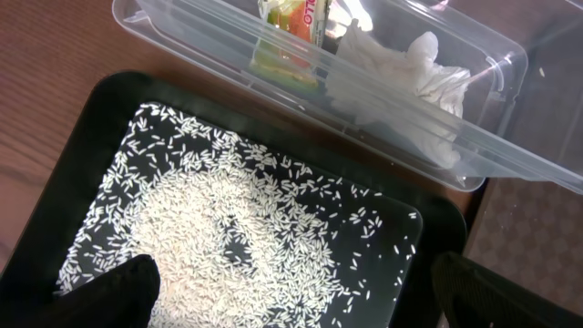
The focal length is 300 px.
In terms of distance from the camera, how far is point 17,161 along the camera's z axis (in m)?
0.221

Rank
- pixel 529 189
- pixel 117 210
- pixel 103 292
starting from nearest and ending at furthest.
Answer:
pixel 103 292, pixel 117 210, pixel 529 189

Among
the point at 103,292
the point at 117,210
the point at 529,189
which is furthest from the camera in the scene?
the point at 529,189

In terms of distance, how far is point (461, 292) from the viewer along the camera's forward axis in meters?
0.082

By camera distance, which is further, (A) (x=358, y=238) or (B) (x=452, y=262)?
(A) (x=358, y=238)

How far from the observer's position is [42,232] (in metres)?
0.193

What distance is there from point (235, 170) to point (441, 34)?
212 mm

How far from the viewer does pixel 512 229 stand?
247mm

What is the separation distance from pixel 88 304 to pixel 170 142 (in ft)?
0.583

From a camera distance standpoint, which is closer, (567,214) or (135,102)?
(135,102)

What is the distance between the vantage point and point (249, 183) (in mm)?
231

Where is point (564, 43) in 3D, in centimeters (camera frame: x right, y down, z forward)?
(19.7, -8.8, 21.3)

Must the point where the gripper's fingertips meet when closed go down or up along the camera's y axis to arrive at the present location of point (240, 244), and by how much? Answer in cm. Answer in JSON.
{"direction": "down", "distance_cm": 2.7}

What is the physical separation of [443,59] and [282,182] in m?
0.174

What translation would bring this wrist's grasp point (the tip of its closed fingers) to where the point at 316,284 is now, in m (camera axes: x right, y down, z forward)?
(0.019, 0.059, 0.134)

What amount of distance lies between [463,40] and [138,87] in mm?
270

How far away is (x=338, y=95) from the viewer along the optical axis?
0.702 feet

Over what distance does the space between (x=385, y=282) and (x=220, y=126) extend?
0.592 feet

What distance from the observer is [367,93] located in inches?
6.10

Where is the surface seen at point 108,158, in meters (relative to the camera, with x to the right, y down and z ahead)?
(-0.139, -0.004, 0.222)

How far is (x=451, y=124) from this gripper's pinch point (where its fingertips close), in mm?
105

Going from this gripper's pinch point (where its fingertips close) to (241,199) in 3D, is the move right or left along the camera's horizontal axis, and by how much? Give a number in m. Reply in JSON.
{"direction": "left", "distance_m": 0.039}

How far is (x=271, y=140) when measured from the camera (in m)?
0.230

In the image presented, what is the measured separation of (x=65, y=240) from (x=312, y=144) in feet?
0.634

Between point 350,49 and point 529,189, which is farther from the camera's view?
point 529,189

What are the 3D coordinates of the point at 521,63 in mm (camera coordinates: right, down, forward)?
(197, -87, 252)

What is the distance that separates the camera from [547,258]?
0.247 metres
